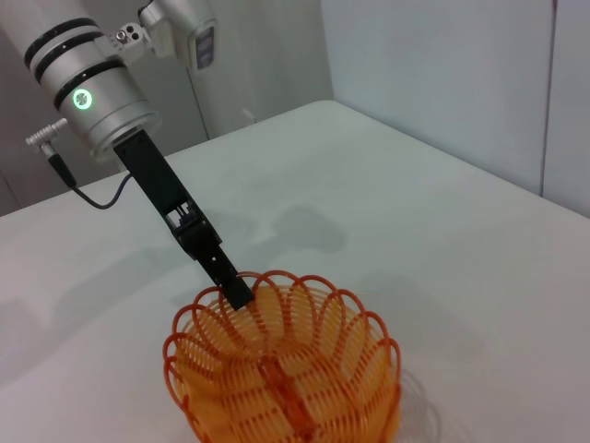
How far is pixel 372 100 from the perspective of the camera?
796mm

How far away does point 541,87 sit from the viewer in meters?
0.526

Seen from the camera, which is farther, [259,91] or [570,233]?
[259,91]

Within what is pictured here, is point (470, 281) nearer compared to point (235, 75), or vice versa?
point (470, 281)

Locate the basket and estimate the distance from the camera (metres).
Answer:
[285,370], 0.400 metres

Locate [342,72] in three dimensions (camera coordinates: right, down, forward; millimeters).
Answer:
(62, -226, 839)

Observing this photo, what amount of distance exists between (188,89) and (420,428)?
1.579 metres

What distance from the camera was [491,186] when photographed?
0.594 metres

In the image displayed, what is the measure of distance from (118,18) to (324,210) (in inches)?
49.67

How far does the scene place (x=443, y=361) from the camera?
413 millimetres

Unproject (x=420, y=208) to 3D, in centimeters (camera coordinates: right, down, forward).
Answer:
(12.5, -1.6, 58.2)

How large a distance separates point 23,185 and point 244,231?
1263 millimetres

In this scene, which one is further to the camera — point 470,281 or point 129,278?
point 129,278

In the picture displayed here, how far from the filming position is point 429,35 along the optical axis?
633 mm

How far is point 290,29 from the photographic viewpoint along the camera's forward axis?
1.151 m

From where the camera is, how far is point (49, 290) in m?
0.555

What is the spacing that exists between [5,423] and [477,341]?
36.0 cm

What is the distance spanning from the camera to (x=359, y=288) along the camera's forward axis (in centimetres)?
49.2
